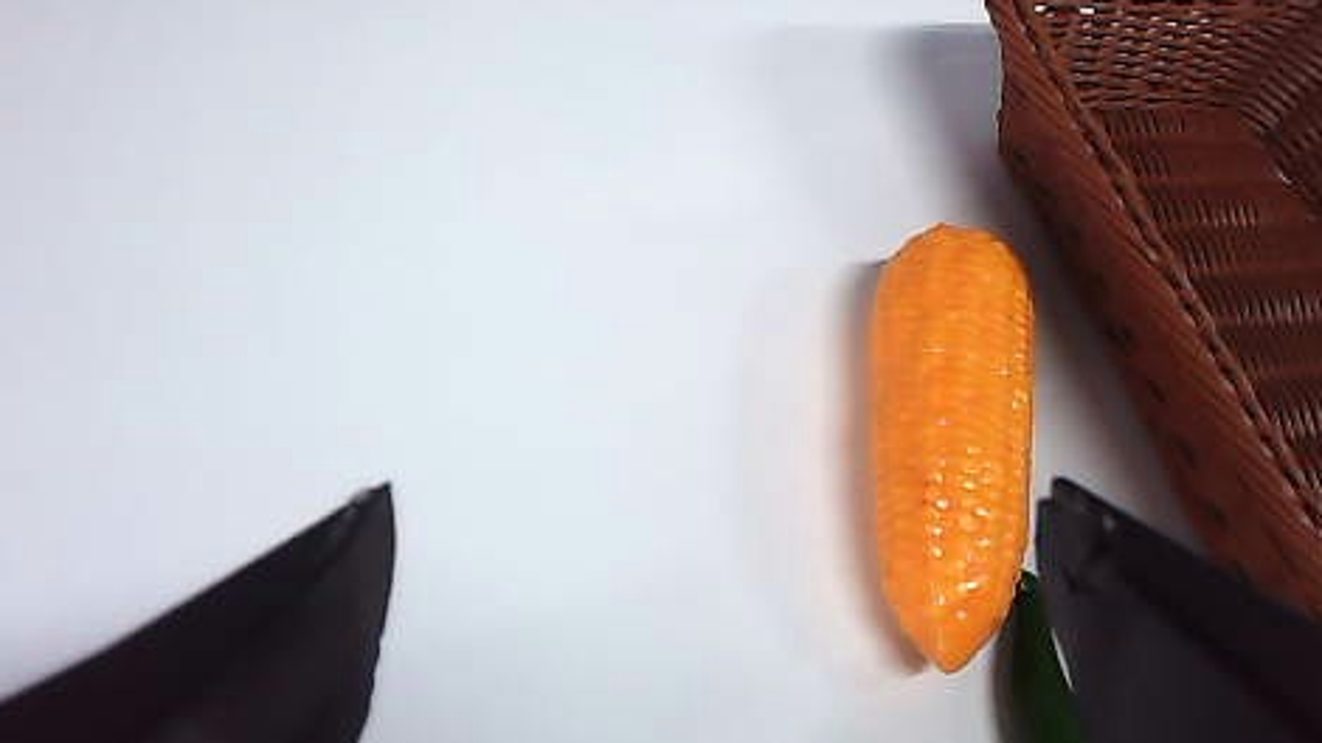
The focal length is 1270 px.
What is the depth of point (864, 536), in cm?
36.9
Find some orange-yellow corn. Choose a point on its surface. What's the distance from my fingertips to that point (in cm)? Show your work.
Where the fingertips would meet: at (718, 528), depth ≈ 13.3 cm
Orange-yellow corn: at (952, 308), depth ≈ 37.1 cm
Ahead = object depth − fingertip depth = 37.1 − 13.3 = 23.8 cm
Right of the fingertips ≈ 6.8 cm
Down from the fingertips ≈ -1.6 cm
Straight-line distance = √(ahead² + right² + down²) = √(23.8² + 6.8² + (-1.6)²) = 24.8 cm
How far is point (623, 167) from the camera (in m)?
0.421
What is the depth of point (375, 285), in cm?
36.2
